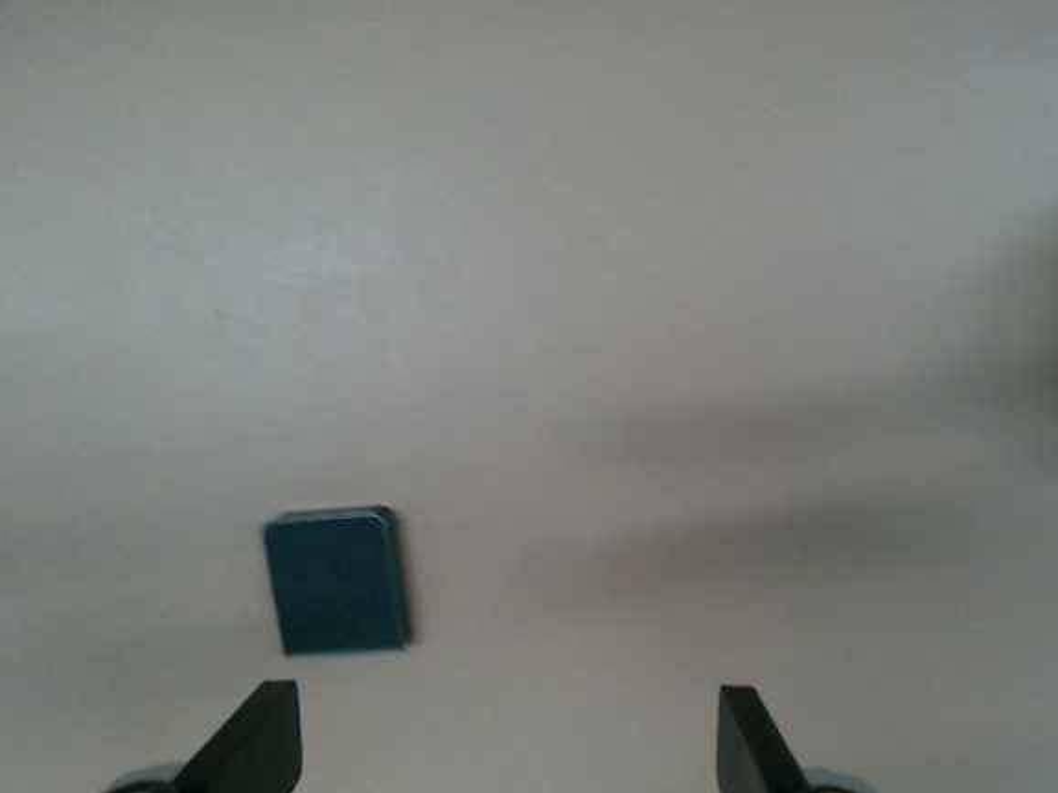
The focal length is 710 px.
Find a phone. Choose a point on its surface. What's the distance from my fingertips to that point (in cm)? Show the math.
Where the fingertips would meet: at (515, 703), depth ≈ 16.4 cm
Phone: at (335, 582), depth ≈ 40.1 cm
Ahead = object depth − fingertip depth = 40.1 − 16.4 = 23.7 cm
Right of the fingertips ≈ -11.7 cm
Down from the fingertips ≈ 1.8 cm
Straight-line distance = √(ahead² + right² + down²) = √(23.7² + (-11.7)² + 1.8²) = 26.5 cm
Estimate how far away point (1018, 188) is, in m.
0.361
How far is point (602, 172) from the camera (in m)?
0.369
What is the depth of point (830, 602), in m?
0.403
